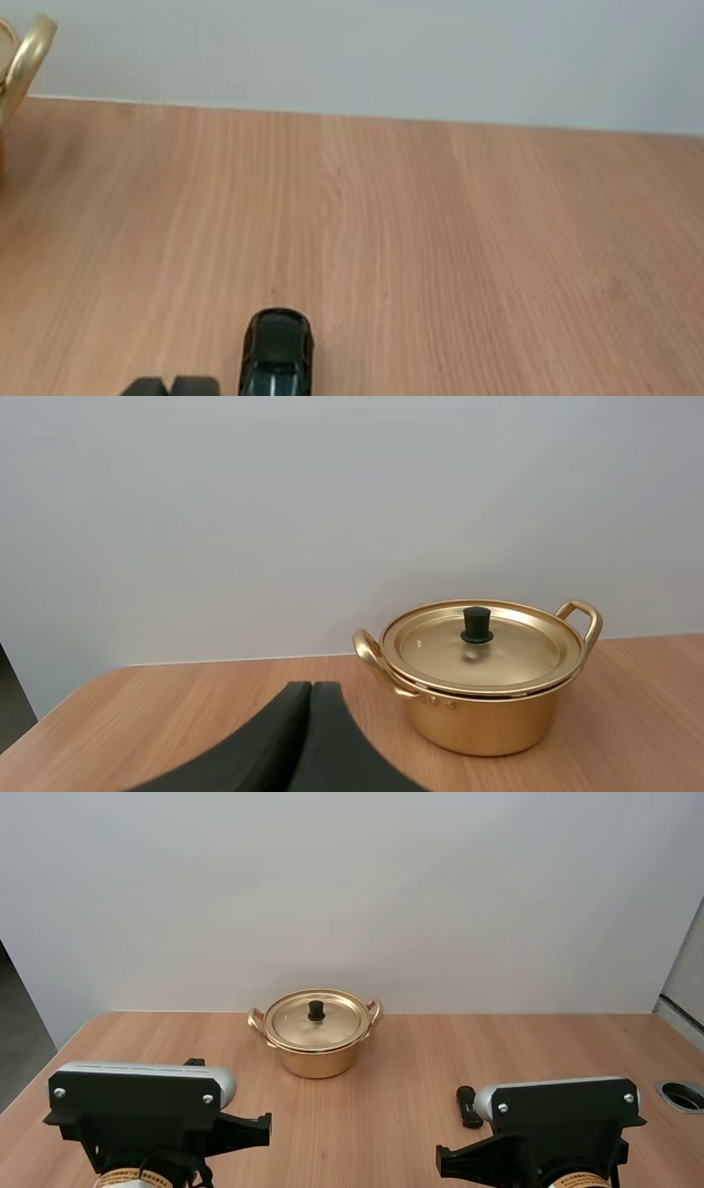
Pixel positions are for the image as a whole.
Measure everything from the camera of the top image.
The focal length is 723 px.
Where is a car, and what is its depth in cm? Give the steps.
Pixel: (273, 385)
Opposite edges: (240, 385), (310, 389)
Size in pixels = sqrt((310 - 240)**2 + (389 - 385)**2) = 70 px
Actual size ~ 2.6 cm
Distance = focal length * actual size / size in pixels = 723 * 2.6 / 70 = 26.9 cm
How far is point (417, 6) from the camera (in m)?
0.440
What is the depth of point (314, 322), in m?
0.316
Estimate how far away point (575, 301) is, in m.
0.333
